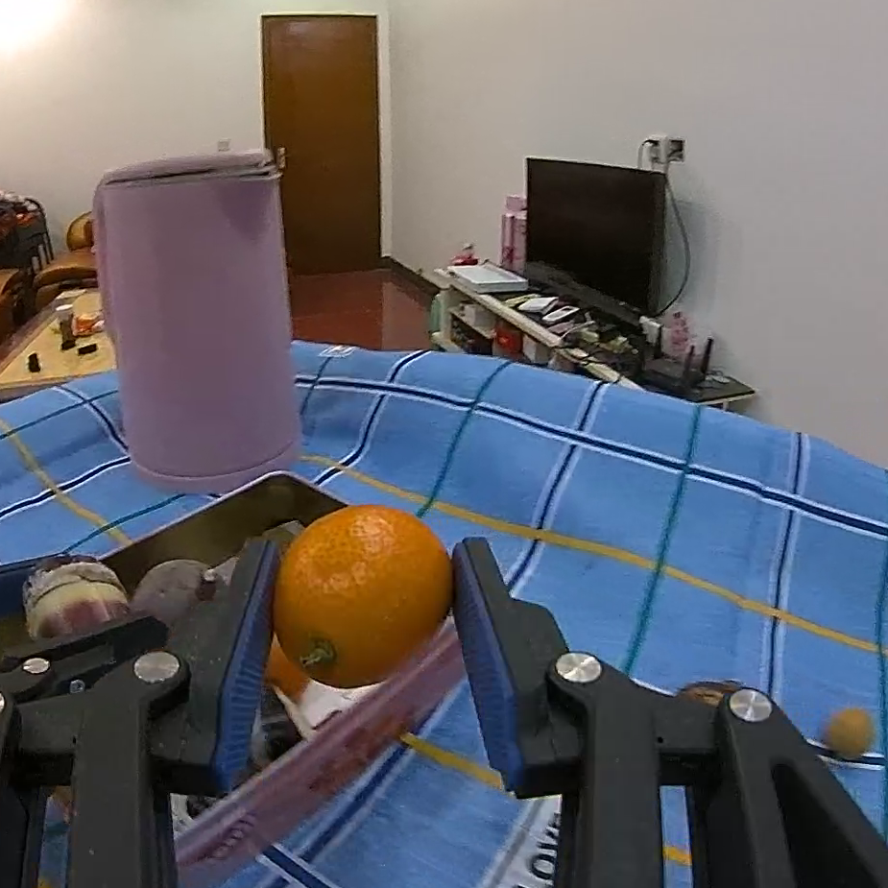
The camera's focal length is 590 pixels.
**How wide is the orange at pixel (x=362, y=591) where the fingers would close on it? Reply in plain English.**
The orange at pixel (x=362, y=591): about 3.7 centimetres.

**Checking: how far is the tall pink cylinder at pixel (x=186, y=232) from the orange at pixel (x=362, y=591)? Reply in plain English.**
Around 29.6 centimetres.

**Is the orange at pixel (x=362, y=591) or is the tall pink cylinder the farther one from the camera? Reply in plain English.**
The tall pink cylinder is further.

